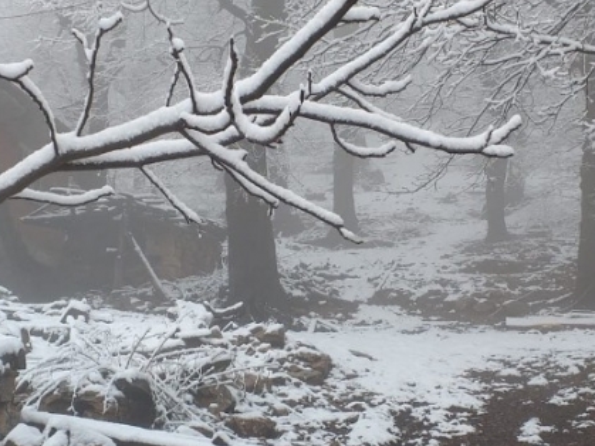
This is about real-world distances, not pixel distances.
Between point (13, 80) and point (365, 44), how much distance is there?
5276mm

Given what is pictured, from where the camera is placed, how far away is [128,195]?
16283 mm

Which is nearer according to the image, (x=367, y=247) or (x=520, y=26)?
(x=520, y=26)

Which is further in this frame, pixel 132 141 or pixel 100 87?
pixel 100 87

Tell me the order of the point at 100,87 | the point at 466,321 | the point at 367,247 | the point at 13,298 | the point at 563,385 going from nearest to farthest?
the point at 563,385 < the point at 13,298 < the point at 466,321 < the point at 100,87 < the point at 367,247

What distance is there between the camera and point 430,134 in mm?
1697

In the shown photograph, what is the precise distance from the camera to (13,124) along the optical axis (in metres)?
18.5

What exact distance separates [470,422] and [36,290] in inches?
480

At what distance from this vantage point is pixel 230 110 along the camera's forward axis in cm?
157

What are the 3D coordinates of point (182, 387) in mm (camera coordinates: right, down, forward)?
(-926, 1332, 5269)

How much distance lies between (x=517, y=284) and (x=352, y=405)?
9.44 metres

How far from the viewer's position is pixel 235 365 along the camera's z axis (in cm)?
616

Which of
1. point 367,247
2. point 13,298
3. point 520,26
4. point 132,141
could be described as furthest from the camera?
point 367,247

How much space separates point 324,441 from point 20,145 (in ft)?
55.8

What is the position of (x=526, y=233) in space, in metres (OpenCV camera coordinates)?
(7.40, 0.34, 20.37)

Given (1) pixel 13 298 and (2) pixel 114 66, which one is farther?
(2) pixel 114 66

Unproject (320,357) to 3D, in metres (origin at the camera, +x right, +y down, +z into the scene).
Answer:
(0.27, 1.56, 7.46)

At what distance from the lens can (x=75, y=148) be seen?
5.82ft

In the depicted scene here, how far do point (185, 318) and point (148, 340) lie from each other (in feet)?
2.06

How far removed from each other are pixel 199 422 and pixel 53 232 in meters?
16.2

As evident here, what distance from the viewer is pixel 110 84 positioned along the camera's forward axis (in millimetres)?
15620

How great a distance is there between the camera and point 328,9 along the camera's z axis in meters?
1.61

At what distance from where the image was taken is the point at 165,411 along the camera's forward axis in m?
4.99
